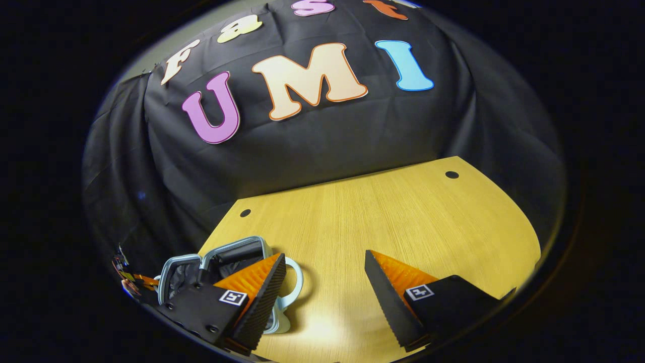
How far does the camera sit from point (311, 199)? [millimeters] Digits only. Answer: 607
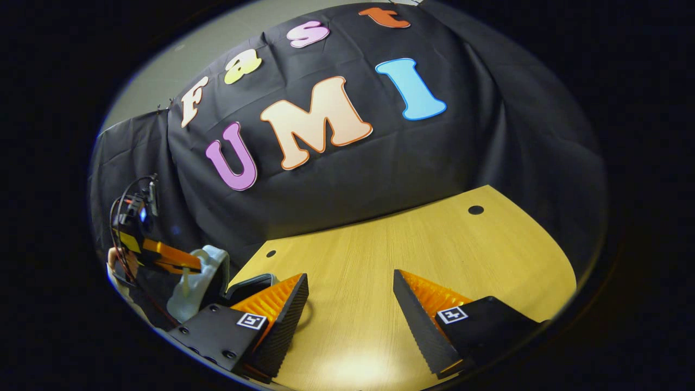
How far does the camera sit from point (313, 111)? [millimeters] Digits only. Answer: 542
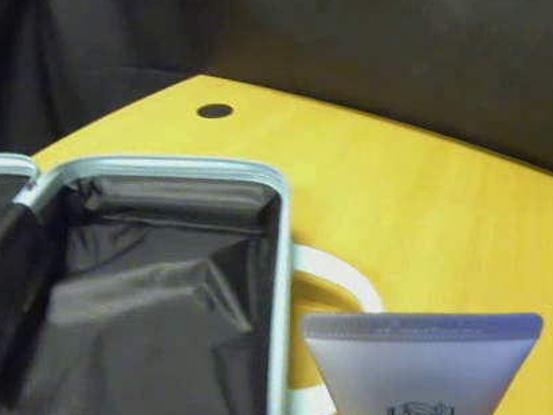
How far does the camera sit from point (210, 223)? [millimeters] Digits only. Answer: 384
